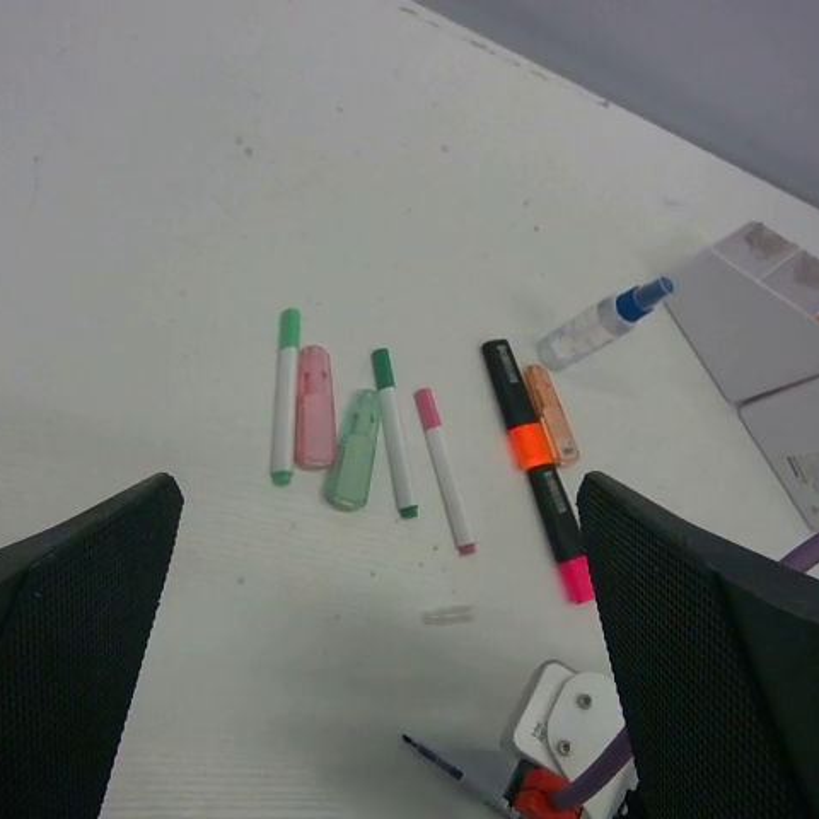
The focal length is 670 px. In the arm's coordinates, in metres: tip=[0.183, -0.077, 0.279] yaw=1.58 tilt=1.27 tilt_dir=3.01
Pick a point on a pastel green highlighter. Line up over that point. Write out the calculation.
Pastel green highlighter: pixel (355, 447)
Spot straight below the gripper: (198, 627)
Gap right in the picture ≈ 0.088 m
Gap up in the picture ≈ 0.118 m
Picture right, in the arm's axes = (cos(yaw), sin(yaw)) = (cos(1.58), sin(1.58)) = (-0.009, 1.000)
Picture up, in the arm's axes = (-sin(yaw), cos(yaw)) = (-1.000, -0.009)
Move = gap right × picture right + gap up × picture up = 0.088 × (-0.009, 1.000) + 0.118 × (-1.000, -0.009) = (-0.119, 0.087) m
Target = tip + move = (0.183, -0.077) + (-0.119, 0.087) = (0.064, 0.010) m
Distance to move = √((-0.119)² + 0.087²) = 0.147 m
Already lined up (within 0.02 m)? 0.147 ≥ 0.02, so no
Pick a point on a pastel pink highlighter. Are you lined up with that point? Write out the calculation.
Pastel pink highlighter: pixel (314, 408)
Spot straight below the gripper: (198, 627)
Gap right in the picture ≈ 0.057 m
Gap up in the picture ≈ 0.140 m
Picture right, in the arm's axes = (cos(yaw), sin(yaw)) = (cos(1.58), sin(1.58)) = (-0.009, 1.000)
Picture up, in the arm's axes = (-sin(yaw), cos(yaw)) = (-1.000, -0.009)
Move = gap right × picture right + gap up × picture up = 0.057 × (-0.009, 1.000) + 0.140 × (-1.000, -0.009) = (-0.141, 0.056) m
Target = tip + move = (0.183, -0.077) + (-0.141, 0.056) = (0.042, -0.021) m
Distance to move = √((-0.141)² + 0.056²) = 0.152 m
Lined up (within 0.02 m)? 0.152 ≥ 0.02, so no
